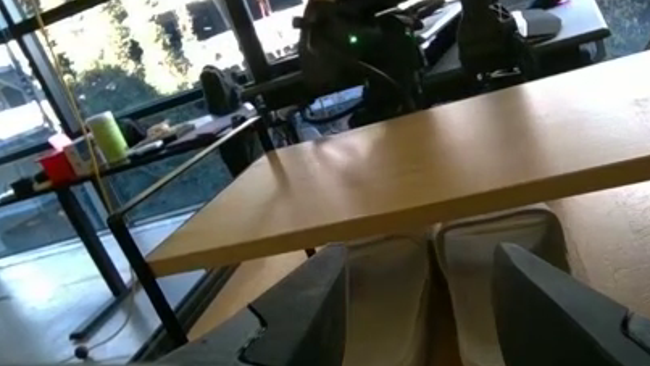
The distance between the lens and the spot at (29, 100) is 3.52 m.
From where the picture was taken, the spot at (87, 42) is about 3.30 m away.
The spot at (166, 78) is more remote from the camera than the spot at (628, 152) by 3.02 m.
